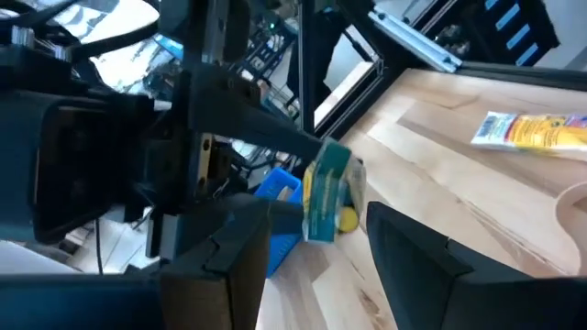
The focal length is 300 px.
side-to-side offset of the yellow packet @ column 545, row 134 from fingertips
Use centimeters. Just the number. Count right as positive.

+18.3

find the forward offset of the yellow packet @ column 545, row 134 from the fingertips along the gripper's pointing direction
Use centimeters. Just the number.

12.7

